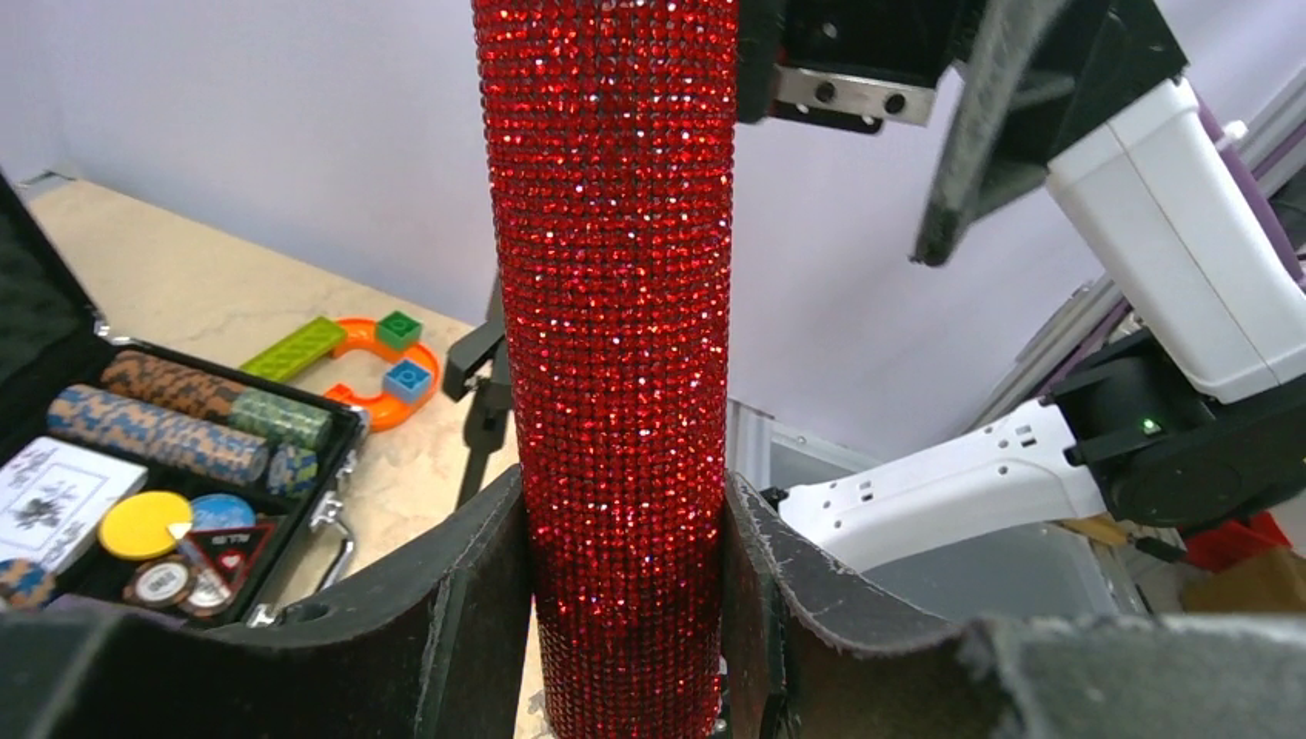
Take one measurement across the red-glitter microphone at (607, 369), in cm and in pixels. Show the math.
Actual span ≈ 3.5 cm
Edges: (512, 369), (726, 369)
Span in pixels = 726 - 512 = 214 px
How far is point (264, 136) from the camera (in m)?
0.662
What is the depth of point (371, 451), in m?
0.578
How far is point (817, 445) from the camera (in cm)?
79.5
